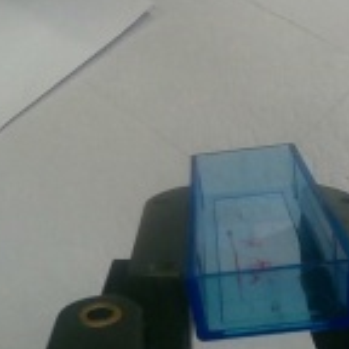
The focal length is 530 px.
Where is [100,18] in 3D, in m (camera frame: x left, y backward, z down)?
(0.037, -0.275, -0.080)

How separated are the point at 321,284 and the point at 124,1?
237mm

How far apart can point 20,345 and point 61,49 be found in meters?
0.15

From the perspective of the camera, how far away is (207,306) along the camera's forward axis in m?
0.07

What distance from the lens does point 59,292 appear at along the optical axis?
0.19m

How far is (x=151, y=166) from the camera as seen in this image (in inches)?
8.69

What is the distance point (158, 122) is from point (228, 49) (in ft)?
0.17

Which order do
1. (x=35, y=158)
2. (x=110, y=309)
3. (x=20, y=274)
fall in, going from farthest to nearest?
1. (x=35, y=158)
2. (x=20, y=274)
3. (x=110, y=309)

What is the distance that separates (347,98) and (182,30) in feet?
0.29

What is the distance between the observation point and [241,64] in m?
0.25

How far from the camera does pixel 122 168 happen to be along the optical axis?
222 millimetres

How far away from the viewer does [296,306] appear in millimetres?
74

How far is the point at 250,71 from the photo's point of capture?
0.24 meters

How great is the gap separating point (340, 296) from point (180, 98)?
17.5 cm

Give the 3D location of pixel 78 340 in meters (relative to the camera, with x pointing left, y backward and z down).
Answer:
(0.012, -0.066, 0.021)

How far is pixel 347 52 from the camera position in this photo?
24.5cm

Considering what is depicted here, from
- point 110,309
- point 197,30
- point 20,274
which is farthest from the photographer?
point 197,30

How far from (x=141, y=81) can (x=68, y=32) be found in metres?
0.05

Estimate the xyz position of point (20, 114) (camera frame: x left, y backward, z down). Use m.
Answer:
(0.069, -0.244, -0.027)

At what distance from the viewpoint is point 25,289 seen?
19.6 cm

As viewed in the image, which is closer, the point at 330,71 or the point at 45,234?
the point at 45,234

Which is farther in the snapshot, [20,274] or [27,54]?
[27,54]
